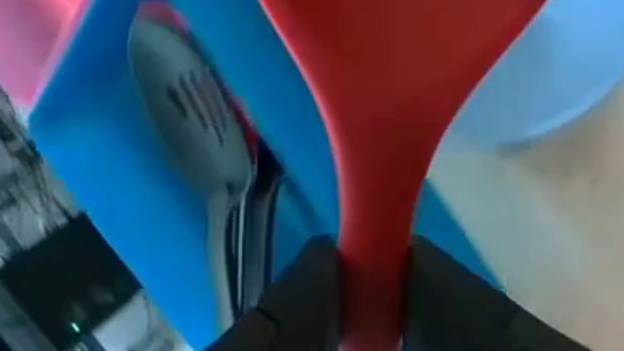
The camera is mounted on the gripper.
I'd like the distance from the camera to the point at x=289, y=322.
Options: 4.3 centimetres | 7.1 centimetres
7.1 centimetres
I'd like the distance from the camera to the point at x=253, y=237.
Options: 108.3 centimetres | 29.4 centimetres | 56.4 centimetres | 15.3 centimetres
29.4 centimetres
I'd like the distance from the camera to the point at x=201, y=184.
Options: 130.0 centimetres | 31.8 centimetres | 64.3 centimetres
31.8 centimetres
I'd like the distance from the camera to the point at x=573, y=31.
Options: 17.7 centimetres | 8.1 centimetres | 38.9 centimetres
17.7 centimetres
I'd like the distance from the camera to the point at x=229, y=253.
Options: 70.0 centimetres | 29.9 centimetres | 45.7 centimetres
29.9 centimetres
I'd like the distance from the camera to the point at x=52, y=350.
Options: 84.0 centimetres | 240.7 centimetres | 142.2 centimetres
240.7 centimetres
